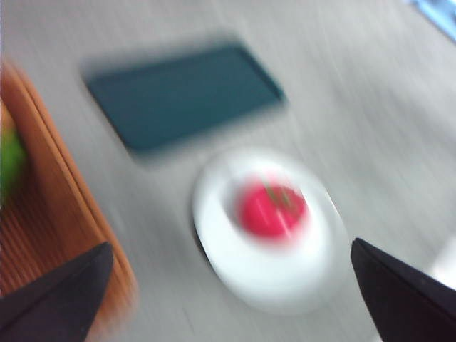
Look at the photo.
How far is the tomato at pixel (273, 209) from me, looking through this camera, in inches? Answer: 14.0 in
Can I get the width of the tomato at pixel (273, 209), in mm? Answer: 79 mm
